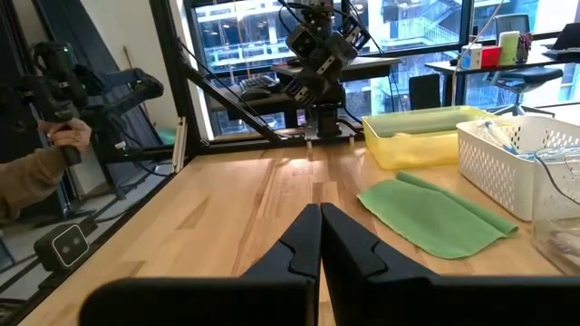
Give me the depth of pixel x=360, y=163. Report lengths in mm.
610
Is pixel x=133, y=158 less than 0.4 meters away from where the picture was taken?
No
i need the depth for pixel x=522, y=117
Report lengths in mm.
498
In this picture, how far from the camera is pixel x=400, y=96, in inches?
137
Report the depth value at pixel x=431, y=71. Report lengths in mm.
3399
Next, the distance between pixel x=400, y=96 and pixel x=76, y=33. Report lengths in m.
3.27
